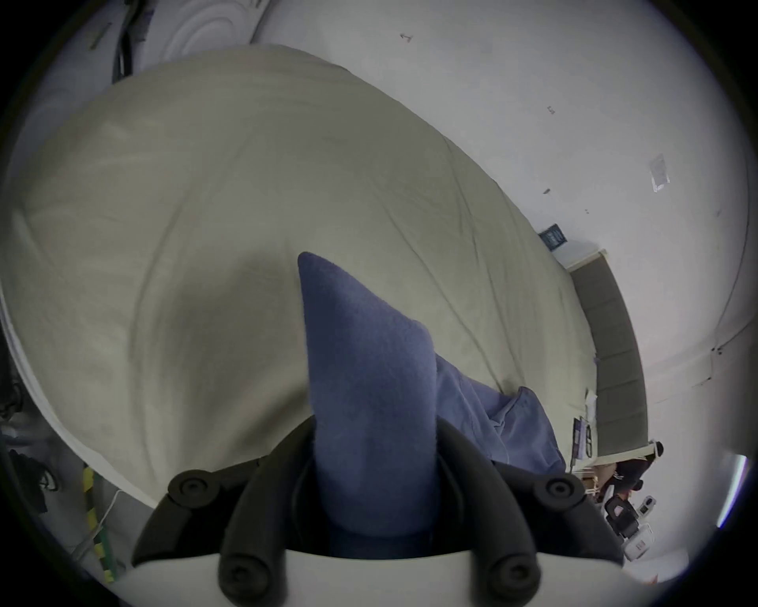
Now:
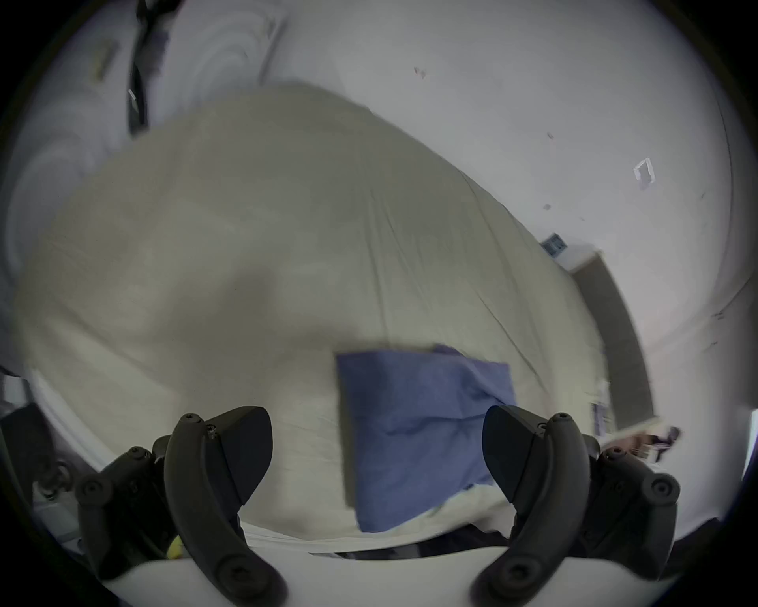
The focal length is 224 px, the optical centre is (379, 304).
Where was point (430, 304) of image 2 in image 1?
[282, 197]
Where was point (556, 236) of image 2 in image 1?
[556, 227]
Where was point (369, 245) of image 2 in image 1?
[235, 142]
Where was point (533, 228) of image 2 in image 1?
[531, 215]
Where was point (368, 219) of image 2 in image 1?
[253, 125]
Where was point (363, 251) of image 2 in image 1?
[224, 145]
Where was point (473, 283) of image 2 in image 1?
[384, 202]
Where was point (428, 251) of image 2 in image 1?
[320, 157]
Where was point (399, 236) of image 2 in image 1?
[284, 139]
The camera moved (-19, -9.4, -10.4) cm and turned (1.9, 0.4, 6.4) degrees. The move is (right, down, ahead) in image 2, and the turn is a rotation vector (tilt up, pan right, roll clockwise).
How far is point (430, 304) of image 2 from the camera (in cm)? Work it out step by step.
In image 1: (282, 197)
Lens distortion: too large to triangulate
Depth ≈ 31.6 cm
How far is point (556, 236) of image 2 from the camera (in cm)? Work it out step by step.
In image 1: (556, 227)
Lens distortion: too large to triangulate
Depth ≈ 113.2 cm
